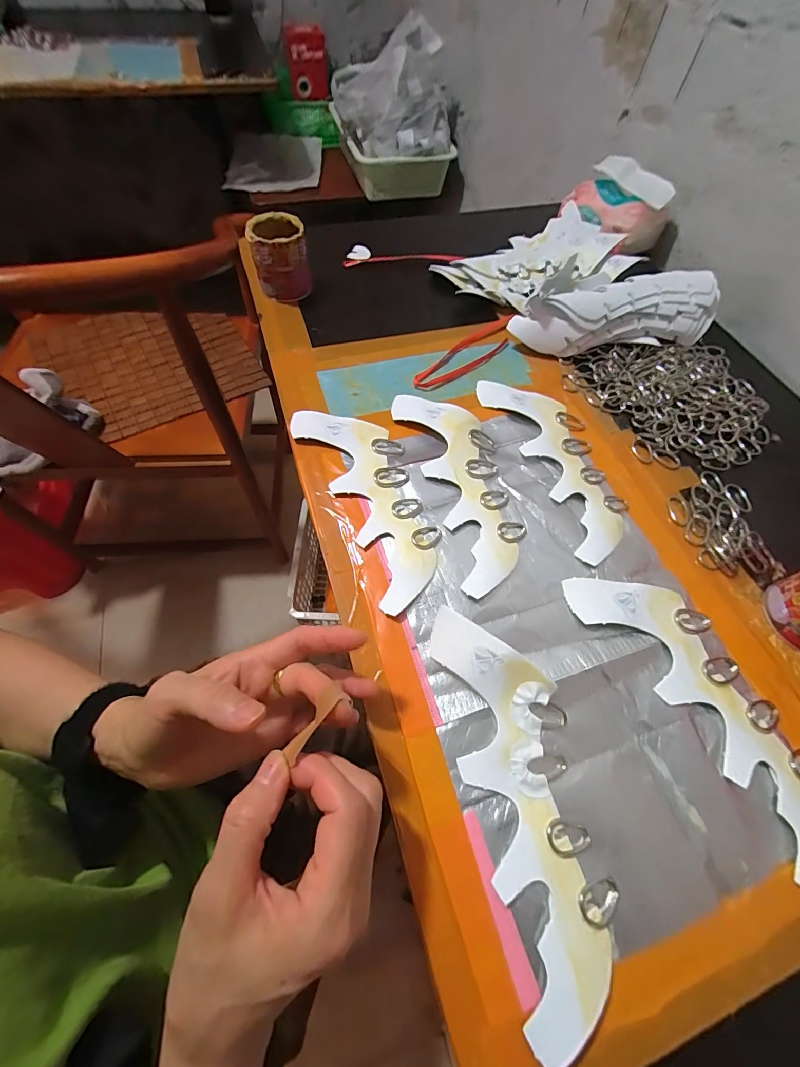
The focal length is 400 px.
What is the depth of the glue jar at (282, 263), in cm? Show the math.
Opposite edges: (271, 211), (288, 303)
Physical span ≈ 11.7 cm
Apparent span = sqrt((288 - 271)^2 + (303 - 211)^2) = 94 px
Distance from the camera = focal length * physical span / apparent span = 400 * 11.7 / 94 = 49.8 cm
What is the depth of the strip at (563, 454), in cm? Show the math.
Opposite edges: (483, 380), (599, 565)
Physical span ≈ 22.0 cm
Apparent span = sqrt((599 - 483)^2 + (565 - 380)^2) = 218 px
Distance from the camera = focal length * physical span / apparent span = 400 * 22.0 / 218 = 40.4 cm
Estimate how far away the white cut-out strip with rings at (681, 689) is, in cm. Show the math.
Opposite edges: (563, 582), (799, 867)
Physical span ≈ 27.7 cm
Apparent span = sqrt((799 - 563)^2 + (867 - 582)^2) = 370 px
Distance from the camera = focal length * physical span / apparent span = 400 * 27.7 / 370 = 29.9 cm
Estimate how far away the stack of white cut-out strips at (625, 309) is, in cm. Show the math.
Opposite edges: (507, 325), (718, 305)
Physical span ≈ 25.2 cm
Apparent span = sqrt((718 - 507)^2 + (325 - 305)^2) = 212 px
Distance from the camera = focal length * physical span / apparent span = 400 * 25.2 / 212 = 47.5 cm
